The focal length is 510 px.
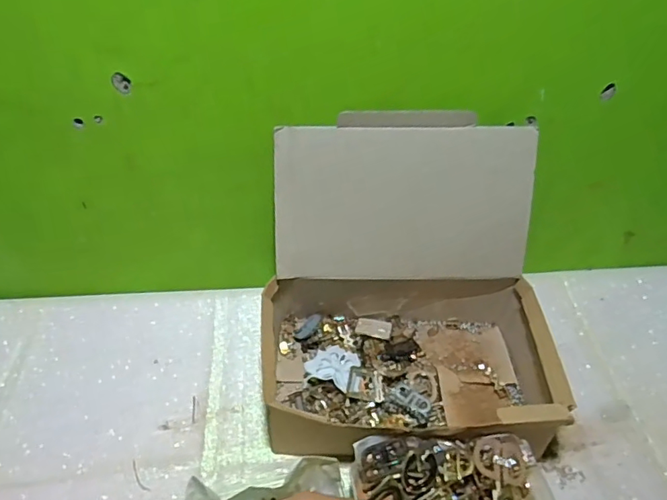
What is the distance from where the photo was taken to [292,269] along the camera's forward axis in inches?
25.84

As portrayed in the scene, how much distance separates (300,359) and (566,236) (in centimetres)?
44.1

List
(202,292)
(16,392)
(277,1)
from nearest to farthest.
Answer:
(277,1)
(16,392)
(202,292)

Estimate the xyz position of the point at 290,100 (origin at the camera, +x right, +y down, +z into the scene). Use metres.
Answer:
(-0.050, -0.170, 0.583)

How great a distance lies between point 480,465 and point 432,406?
13.1cm

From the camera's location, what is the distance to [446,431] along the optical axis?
20.57 inches

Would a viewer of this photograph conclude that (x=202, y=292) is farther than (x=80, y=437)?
Yes

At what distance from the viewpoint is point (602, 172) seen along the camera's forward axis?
2.362 feet

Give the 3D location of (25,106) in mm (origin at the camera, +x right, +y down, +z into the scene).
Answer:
(-342, -159, 555)

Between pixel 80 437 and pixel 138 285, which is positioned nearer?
pixel 80 437

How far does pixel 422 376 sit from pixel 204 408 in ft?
0.92

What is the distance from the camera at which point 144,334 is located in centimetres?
71.5

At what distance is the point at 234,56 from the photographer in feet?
1.79

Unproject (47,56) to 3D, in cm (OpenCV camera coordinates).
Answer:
(-29.6, -20.1, 51.8)

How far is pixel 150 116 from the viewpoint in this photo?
1.925ft

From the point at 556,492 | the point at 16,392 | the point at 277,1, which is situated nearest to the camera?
the point at 277,1

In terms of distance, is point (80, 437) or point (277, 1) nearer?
point (277, 1)

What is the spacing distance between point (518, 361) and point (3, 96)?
69.1 cm

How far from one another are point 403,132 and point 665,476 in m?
0.49

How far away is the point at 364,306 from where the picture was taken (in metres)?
0.71

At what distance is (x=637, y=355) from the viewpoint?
2.330 feet

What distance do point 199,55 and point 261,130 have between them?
4.31 inches

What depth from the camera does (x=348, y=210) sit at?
0.65 metres
